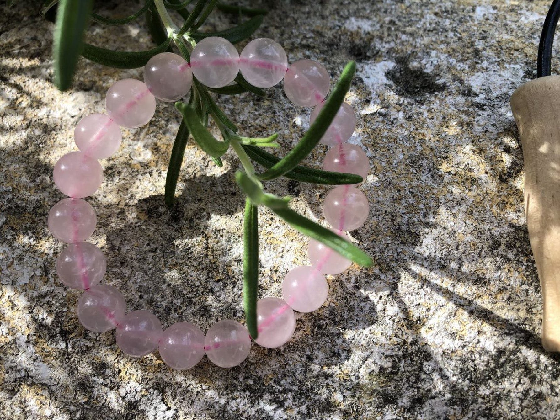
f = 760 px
I'm about to grab the green rosemary leaf at (251, 265). How wide is it?
Answer:
0.3 cm
how long is the green rosemary leaf at (251, 265) actually, not in the image
Answer:
2.7 cm
Would a 8 cm slot accommodate the rose quartz bracelet at (135, 115) widthwise?
Answer:
Yes
